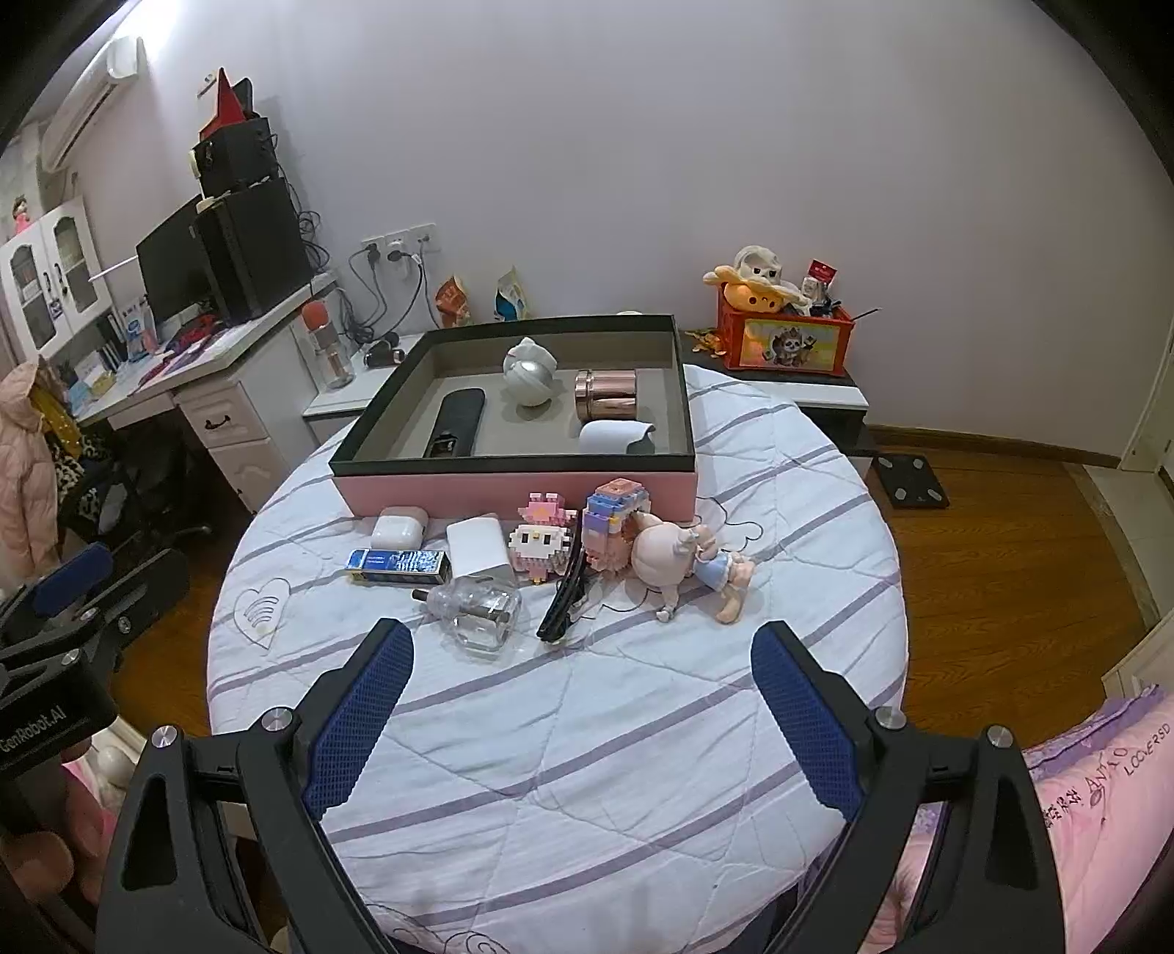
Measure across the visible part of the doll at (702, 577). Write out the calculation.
Actual span ≈ 7.4 cm
Edge pixels: (631, 562), (748, 587)
Span in the image = √((748 - 631)² + (587 - 562)²) = 120 px
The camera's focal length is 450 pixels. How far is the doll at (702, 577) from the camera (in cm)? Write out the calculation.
Depth = focal length · actual span / span in the image = 450 · 7.4 / 120 = 27.8 cm
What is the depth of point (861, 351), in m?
1.177
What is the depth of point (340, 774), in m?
0.067
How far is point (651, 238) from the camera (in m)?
1.047
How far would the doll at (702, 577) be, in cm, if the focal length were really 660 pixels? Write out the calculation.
Depth = focal length · actual span / span in the image = 660 · 7.4 / 120 = 40.7 cm
